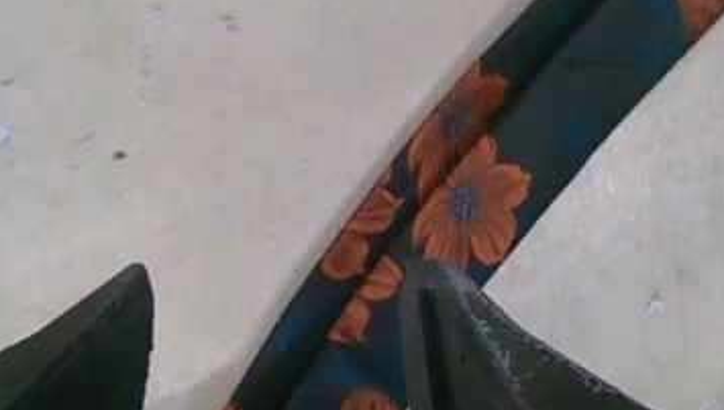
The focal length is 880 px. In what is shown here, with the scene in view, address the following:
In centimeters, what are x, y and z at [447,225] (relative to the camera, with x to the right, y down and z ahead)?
(2.5, 0.6, 26.7)

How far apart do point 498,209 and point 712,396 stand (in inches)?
4.30

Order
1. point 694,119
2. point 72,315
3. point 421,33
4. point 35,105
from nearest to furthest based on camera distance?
point 72,315 < point 35,105 < point 421,33 < point 694,119

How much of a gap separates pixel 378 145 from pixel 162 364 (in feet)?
0.300

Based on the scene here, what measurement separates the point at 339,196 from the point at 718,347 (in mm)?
143

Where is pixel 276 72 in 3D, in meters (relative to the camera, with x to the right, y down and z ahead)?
(-0.025, -0.039, 0.256)

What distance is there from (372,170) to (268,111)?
37 millimetres

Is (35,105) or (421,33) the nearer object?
(35,105)

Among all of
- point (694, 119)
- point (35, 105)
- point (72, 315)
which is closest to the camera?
point (72, 315)

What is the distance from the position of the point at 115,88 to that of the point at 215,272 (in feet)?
0.201

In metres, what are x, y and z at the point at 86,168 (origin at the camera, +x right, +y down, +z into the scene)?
(-0.079, -0.011, 0.248)

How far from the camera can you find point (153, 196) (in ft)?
0.833

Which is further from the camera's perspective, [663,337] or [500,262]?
[663,337]

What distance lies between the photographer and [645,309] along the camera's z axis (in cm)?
29.6

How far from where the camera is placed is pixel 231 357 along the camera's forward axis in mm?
267

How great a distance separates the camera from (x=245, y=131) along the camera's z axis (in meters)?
0.257

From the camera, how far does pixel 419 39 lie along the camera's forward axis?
0.866 ft

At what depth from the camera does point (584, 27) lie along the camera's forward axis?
26.5cm

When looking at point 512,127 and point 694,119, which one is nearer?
point 512,127

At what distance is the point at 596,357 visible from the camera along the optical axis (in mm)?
295

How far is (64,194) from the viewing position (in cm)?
24.8

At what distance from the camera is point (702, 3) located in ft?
0.879

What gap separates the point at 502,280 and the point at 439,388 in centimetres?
16.4
